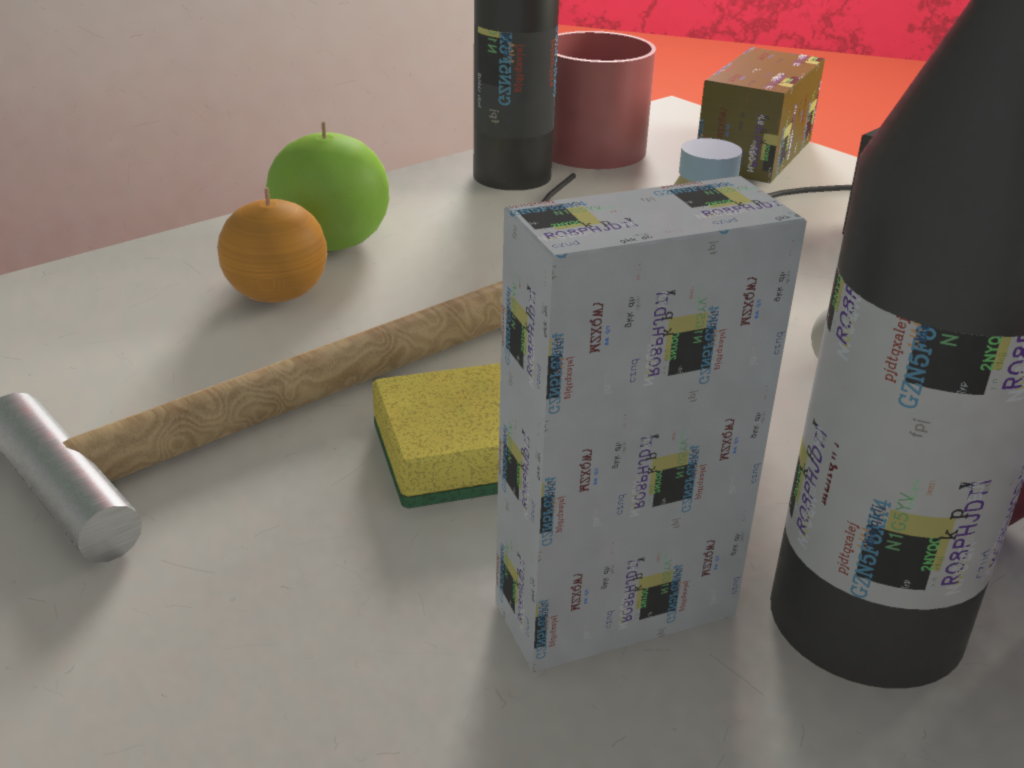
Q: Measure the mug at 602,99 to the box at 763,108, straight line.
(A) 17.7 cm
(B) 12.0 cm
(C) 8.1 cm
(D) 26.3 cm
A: B
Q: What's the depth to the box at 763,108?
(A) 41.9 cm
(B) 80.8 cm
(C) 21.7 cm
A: B
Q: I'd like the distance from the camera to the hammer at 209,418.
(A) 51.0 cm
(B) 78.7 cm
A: A
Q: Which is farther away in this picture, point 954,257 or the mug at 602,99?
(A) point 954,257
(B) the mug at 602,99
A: B
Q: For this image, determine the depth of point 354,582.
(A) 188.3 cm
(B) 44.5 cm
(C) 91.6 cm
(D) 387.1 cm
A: B
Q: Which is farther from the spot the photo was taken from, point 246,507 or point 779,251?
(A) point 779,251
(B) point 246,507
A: B
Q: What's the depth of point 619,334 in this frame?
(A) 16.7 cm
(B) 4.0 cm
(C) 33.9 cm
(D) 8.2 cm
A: C
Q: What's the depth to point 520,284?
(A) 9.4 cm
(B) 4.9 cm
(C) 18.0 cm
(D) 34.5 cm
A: D
